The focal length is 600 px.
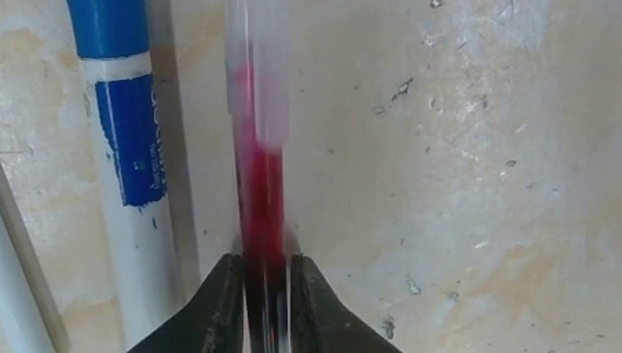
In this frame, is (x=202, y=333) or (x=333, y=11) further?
(x=333, y=11)

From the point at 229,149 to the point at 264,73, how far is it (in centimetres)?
2.0

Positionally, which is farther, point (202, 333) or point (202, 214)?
point (202, 214)

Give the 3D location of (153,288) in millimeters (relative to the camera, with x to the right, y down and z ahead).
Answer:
(-38, 27, 138)

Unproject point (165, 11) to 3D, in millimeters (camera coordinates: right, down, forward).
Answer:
(-32, -35, 127)

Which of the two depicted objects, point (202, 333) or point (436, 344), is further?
point (436, 344)

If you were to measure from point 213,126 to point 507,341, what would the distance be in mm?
101

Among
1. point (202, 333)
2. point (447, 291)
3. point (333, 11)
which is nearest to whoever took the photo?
point (202, 333)

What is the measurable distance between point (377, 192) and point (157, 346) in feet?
0.24

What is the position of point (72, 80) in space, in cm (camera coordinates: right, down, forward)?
(-5.4, -2.1, 13.0)

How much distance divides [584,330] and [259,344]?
91 millimetres

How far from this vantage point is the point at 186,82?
133mm

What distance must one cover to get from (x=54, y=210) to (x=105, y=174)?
0.99 inches

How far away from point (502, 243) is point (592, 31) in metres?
0.05

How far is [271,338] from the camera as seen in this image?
148 millimetres

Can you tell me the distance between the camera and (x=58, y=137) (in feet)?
0.44

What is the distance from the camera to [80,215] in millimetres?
142

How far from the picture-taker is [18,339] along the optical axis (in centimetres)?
14.5

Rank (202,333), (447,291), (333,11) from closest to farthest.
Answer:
1. (202,333)
2. (333,11)
3. (447,291)

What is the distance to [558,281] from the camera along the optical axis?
16.2 cm

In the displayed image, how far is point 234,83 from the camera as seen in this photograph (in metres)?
0.13

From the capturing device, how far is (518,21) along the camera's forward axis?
0.14 meters

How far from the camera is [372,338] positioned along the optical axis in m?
0.10
